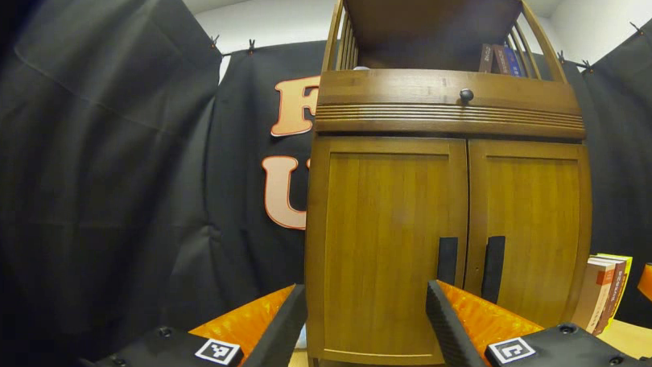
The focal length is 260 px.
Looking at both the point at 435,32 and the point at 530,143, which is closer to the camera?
the point at 530,143

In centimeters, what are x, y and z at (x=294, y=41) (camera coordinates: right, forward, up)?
(-20.2, 120.2, 87.0)

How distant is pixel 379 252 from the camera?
43.8cm

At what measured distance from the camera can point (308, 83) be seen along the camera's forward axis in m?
1.052

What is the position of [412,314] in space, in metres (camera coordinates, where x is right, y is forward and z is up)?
(0.152, 0.407, -0.283)

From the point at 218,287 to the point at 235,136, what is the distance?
2.555ft

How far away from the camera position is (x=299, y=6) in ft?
5.820

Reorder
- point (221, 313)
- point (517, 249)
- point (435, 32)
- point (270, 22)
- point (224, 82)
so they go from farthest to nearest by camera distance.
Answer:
point (270, 22), point (224, 82), point (221, 313), point (435, 32), point (517, 249)

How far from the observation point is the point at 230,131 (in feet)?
3.740

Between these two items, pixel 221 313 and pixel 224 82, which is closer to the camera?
pixel 221 313

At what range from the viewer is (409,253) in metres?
0.424

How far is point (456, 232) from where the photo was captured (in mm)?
404

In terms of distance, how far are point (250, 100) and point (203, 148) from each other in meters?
0.343

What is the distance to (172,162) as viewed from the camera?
0.913m

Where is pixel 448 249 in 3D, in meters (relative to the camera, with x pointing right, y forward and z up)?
(0.195, 0.372, -0.126)

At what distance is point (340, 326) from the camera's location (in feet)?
1.438

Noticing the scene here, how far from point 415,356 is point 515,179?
1.501ft

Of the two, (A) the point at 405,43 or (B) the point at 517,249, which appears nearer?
(B) the point at 517,249

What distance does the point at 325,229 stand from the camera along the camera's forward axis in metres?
0.463

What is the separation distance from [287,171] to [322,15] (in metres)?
1.669

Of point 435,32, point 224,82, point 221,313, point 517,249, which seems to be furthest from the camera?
point 224,82

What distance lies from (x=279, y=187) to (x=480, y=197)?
30.35 inches

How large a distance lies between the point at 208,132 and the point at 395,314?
1128 mm
